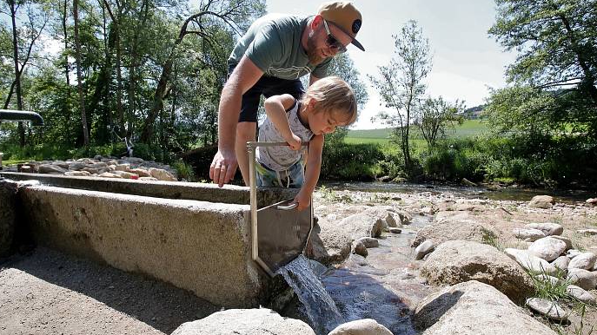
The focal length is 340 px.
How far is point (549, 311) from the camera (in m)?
2.02
